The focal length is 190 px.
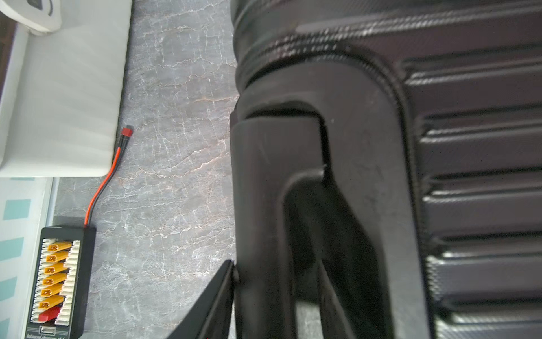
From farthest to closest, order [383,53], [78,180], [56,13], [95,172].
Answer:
[78,180] > [95,172] > [56,13] > [383,53]

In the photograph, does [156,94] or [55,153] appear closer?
[55,153]

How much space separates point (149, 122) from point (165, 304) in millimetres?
253

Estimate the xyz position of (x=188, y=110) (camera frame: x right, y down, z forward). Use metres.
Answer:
(-0.130, -0.081, 0.295)

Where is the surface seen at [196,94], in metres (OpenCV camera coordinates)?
(-0.119, -0.104, 0.297)

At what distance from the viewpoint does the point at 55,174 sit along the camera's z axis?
0.220 m

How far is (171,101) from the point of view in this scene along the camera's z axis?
0.298 m

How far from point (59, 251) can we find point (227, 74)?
1.118ft

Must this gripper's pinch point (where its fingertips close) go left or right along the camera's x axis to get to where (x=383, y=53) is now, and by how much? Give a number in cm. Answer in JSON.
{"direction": "right", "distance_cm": 4.4}

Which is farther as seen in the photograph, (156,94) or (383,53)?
(156,94)

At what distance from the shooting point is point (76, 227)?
27.4 cm

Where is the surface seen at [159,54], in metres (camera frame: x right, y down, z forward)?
(-0.183, -0.168, 0.307)

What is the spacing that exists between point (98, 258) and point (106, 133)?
0.173m

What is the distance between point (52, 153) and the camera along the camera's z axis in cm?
20.7

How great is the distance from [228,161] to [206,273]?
6.04 inches

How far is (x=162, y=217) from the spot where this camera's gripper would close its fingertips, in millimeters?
248

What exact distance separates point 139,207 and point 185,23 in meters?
0.285

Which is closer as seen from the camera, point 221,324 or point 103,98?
point 221,324

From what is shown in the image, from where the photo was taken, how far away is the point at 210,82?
11.73 inches

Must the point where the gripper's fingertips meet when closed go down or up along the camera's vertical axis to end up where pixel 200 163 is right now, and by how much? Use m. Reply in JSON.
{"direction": "up", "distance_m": 0.053}

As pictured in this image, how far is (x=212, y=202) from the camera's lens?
0.279 metres

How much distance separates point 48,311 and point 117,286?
85 millimetres

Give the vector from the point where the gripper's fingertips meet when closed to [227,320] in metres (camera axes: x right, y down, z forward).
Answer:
(-0.020, 0.014, -0.010)

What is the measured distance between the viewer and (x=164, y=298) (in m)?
0.269

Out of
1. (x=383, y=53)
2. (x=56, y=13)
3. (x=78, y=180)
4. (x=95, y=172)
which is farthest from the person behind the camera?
(x=78, y=180)

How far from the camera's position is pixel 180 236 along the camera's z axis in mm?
277

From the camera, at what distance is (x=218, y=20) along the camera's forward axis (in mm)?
308
